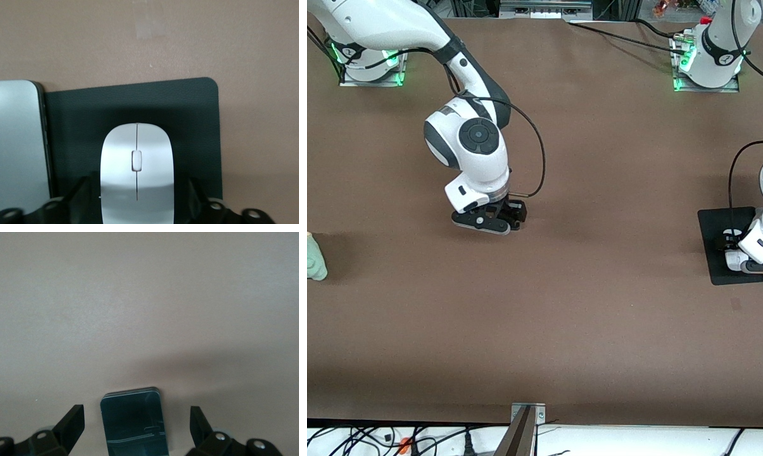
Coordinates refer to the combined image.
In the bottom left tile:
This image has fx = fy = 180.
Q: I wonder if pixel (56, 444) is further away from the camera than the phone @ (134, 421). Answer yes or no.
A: No.
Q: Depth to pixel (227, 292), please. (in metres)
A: 0.220
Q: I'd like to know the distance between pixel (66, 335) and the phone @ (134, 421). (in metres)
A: 0.134
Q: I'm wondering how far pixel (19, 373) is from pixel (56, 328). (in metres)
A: 0.075
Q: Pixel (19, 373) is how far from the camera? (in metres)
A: 0.226
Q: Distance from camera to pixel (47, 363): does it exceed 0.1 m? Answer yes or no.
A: Yes.
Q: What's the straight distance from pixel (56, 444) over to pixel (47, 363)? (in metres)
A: 0.152
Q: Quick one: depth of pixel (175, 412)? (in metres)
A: 0.226
